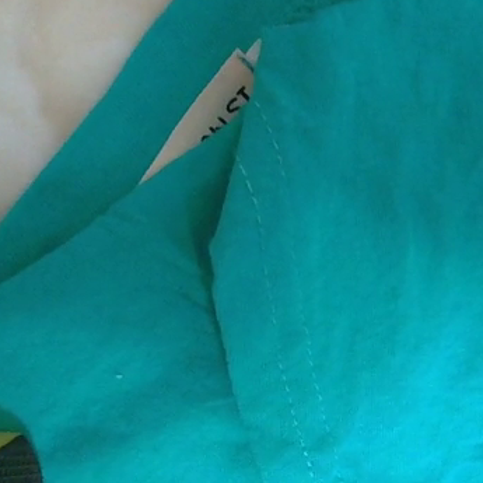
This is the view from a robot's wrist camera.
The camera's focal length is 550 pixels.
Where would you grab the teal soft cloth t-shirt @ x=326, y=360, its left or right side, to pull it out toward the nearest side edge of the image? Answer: Right
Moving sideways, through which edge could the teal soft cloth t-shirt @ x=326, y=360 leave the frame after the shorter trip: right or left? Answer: Right
